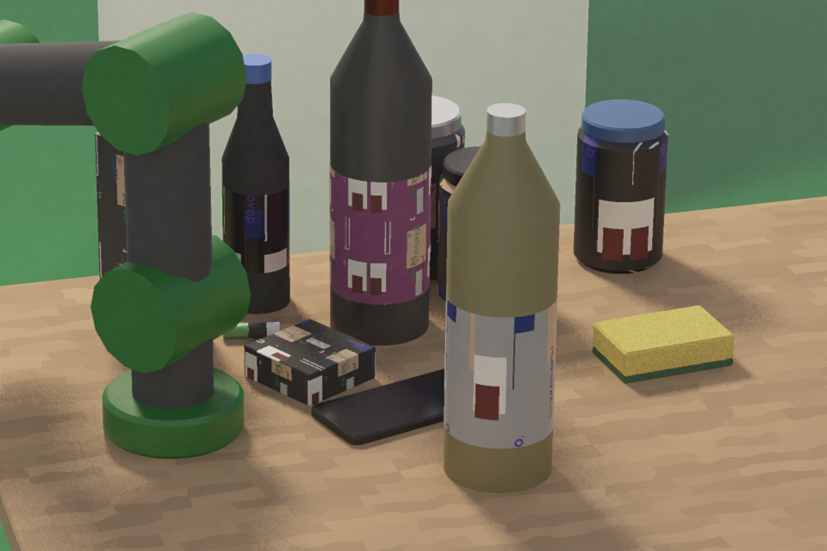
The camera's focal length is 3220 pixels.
sensor-to-bottle @ (x=258, y=192) distance	9.3 feet
depth to the sponge @ (x=662, y=343)	9.1 feet
direct distance the battery @ (x=252, y=331)–the sponge @ (x=662, y=343)	1.2 feet
greater camera distance (point (x=628, y=412), point (x=744, y=15))	point (x=744, y=15)
the battery @ (x=252, y=331) depth (from camera)	9.2 feet
point (x=615, y=124) distance from lens	9.6 feet
